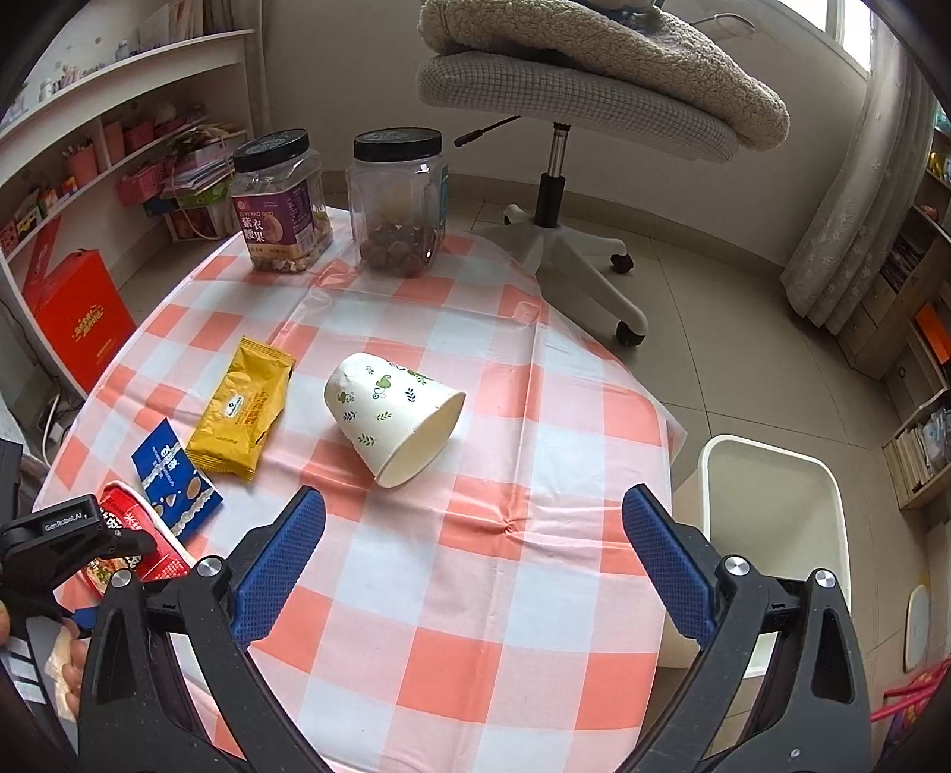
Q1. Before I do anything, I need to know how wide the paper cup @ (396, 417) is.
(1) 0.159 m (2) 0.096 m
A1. 2

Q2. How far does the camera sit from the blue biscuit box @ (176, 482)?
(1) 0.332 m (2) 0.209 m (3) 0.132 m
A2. 2

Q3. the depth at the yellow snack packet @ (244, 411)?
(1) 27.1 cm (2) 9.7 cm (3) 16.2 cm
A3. 1

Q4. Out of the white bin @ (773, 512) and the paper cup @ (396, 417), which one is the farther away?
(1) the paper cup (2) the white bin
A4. 2

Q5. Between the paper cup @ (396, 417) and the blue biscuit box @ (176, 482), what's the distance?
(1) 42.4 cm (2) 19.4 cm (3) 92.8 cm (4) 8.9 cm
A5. 2

